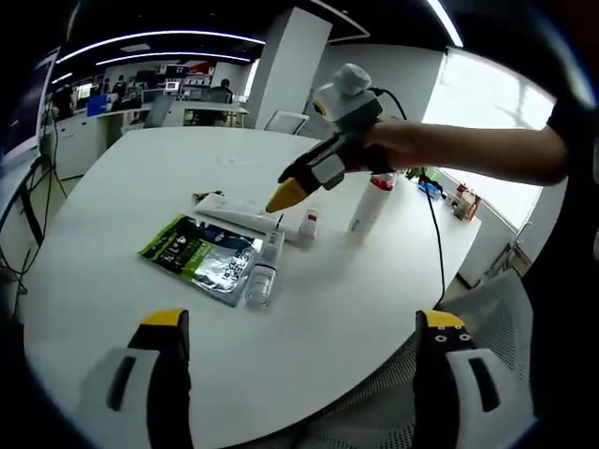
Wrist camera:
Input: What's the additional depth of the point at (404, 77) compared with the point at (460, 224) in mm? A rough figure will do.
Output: It's 1139 mm deeper.
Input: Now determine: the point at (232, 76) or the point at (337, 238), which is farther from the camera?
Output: The point at (232, 76) is more distant.
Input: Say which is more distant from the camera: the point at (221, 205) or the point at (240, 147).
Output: The point at (240, 147) is further.
